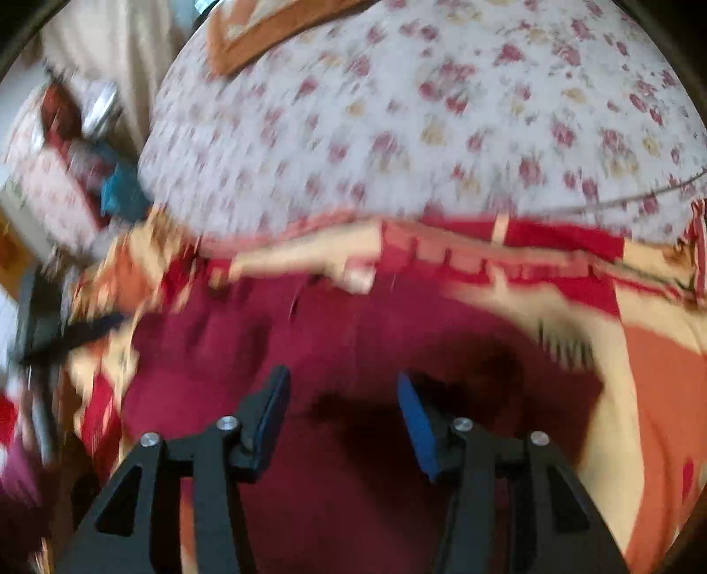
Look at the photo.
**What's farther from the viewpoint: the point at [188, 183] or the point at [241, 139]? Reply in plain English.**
Out of the point at [188, 183] and the point at [241, 139], the one further from the camera is the point at [188, 183].

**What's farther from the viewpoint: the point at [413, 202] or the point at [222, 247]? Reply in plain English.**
Out of the point at [413, 202] and the point at [222, 247], the one further from the camera is the point at [222, 247].

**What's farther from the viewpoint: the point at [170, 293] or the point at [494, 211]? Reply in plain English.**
Out of the point at [170, 293] and the point at [494, 211], the one further from the camera is the point at [170, 293].

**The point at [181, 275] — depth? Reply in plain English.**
As far as I can tell, the point at [181, 275] is 481 mm from the camera.

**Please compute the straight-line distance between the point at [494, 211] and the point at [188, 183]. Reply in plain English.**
Measured point to point, the point at [494, 211] and the point at [188, 183] are 591 mm apart.

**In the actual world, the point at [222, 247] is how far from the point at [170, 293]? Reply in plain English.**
From the point at [222, 247] to the point at [170, 293] it is 150 mm.

